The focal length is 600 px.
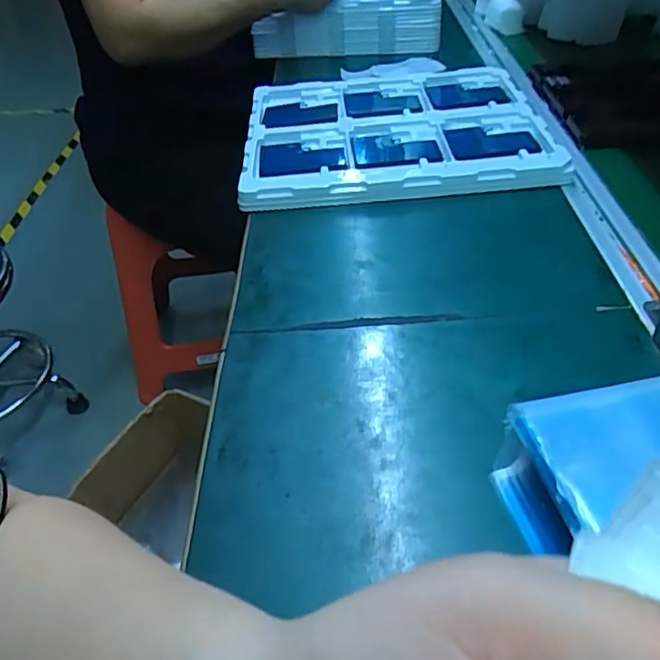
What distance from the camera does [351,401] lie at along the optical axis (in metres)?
0.384

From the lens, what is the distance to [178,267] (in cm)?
147.6

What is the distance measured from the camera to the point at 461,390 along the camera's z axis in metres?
0.386

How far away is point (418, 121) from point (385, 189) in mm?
142

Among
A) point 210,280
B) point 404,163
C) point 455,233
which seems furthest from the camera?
point 210,280

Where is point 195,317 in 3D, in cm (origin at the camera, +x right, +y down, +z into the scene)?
(-35.5, -3.2, 156.7)

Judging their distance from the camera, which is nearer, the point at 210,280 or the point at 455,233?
the point at 455,233

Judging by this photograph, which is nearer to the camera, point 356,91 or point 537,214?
point 537,214

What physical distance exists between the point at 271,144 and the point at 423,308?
30.6cm

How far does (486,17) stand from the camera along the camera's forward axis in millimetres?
939

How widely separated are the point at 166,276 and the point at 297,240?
41.81 inches

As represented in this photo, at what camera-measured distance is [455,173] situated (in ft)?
1.868

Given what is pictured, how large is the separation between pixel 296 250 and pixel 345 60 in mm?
486

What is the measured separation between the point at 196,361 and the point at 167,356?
2.48 inches

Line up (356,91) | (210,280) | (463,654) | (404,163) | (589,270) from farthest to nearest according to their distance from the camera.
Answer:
(210,280) > (356,91) > (404,163) > (589,270) > (463,654)

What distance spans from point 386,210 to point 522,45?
50.8 centimetres

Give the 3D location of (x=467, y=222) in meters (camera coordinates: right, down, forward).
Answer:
(0.125, -0.098, 0.543)

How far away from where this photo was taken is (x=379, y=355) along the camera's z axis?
0.411 m

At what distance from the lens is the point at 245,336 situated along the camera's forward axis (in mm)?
437

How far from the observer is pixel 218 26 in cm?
75.8

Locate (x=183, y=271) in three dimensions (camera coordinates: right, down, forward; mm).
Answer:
(-368, -145, 1492)

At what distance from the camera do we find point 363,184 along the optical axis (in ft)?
1.837

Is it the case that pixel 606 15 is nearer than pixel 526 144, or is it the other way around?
pixel 526 144
